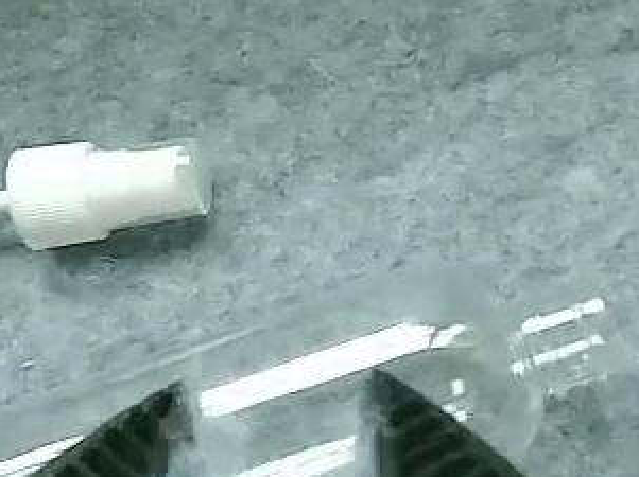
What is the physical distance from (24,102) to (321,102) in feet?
0.251

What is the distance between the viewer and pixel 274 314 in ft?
0.675

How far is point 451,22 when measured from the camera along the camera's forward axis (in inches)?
8.81

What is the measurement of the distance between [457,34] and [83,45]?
0.304 feet

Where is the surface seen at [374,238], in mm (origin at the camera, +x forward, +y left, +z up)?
(208, -12, 0)

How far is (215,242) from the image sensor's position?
21.4 cm

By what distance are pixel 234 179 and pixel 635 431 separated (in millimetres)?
99

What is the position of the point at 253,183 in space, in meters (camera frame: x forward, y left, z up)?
(0.218, 0.015, 0.013)

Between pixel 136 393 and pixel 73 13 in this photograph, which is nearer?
pixel 136 393

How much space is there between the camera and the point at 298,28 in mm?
231

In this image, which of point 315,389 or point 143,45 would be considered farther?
point 143,45

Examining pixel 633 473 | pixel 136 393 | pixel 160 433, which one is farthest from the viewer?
pixel 136 393

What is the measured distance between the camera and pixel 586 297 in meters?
0.196

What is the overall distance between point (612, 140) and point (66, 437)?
0.132m

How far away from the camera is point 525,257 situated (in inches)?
7.90

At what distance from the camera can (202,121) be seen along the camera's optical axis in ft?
0.743

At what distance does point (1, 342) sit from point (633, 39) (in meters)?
0.155

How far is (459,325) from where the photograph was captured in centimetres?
19.8

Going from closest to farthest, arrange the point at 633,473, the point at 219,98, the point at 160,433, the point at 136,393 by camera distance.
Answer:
1. the point at 160,433
2. the point at 633,473
3. the point at 136,393
4. the point at 219,98

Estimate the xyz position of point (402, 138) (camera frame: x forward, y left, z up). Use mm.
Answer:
(215, -18, 22)

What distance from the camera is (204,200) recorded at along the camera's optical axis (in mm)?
214

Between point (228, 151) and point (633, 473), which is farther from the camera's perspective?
point (228, 151)
